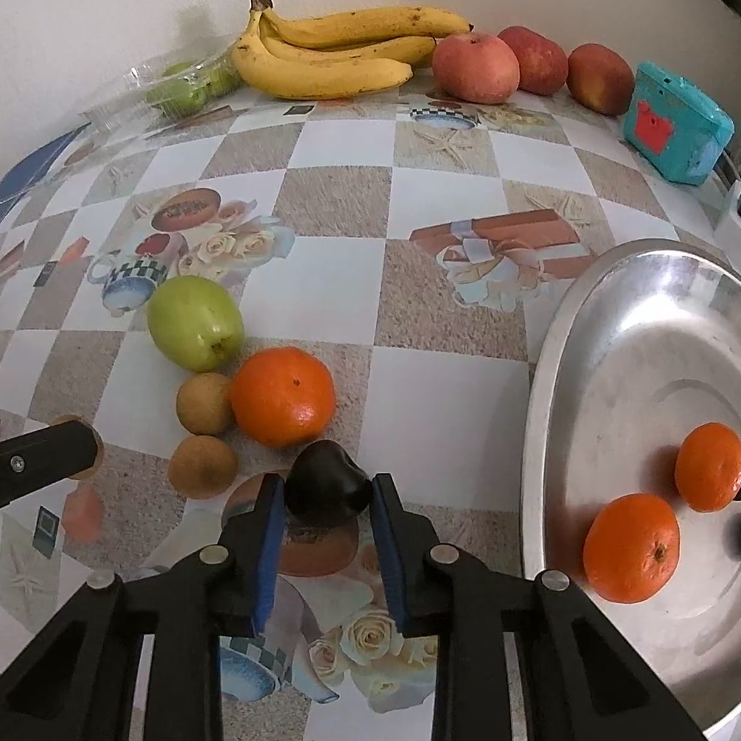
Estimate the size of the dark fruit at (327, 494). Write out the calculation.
Actual size ≈ 2.6 cm
Edges: (296, 458), (350, 519)
Size in pixels = sqrt((350 - 296)^2 + (519 - 458)^2) = 81 px
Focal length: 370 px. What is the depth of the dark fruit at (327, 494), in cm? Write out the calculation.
Distance = focal length * actual size / size in pixels = 370 * 2.6 / 81 = 11.9 cm
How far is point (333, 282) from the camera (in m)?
0.168
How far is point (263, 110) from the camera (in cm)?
25.0
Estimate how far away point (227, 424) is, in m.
0.138
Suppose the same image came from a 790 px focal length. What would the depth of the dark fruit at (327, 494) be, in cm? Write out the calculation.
Distance = focal length * actual size / size in pixels = 790 * 2.6 / 81 = 25.4 cm
